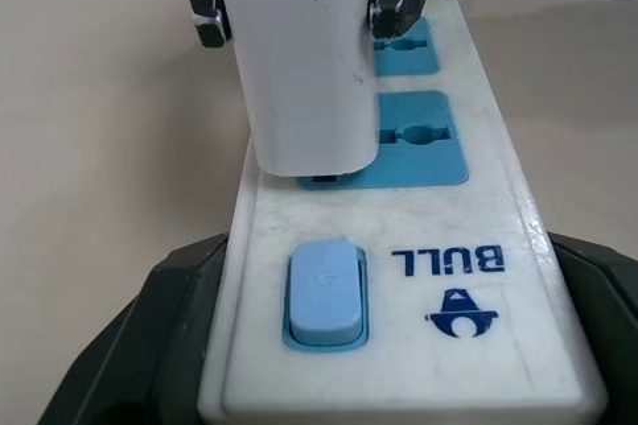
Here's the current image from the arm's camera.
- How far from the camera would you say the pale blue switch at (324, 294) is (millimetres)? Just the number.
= 77
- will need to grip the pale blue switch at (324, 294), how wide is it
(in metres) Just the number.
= 0.011
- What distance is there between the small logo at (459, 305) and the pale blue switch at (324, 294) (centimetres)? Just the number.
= 2.0
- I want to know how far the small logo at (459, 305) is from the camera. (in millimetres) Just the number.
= 78
